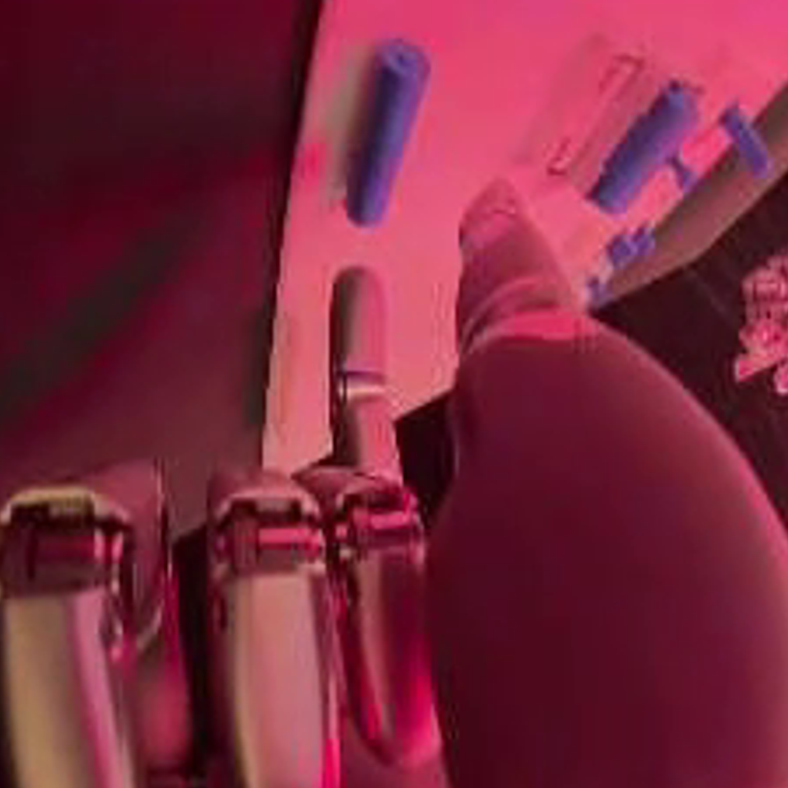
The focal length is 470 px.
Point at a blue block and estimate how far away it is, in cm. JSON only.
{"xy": [397, 75], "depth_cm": 11.1}
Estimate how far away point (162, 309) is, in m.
0.143
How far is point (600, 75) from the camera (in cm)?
16.2
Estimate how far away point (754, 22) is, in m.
0.201
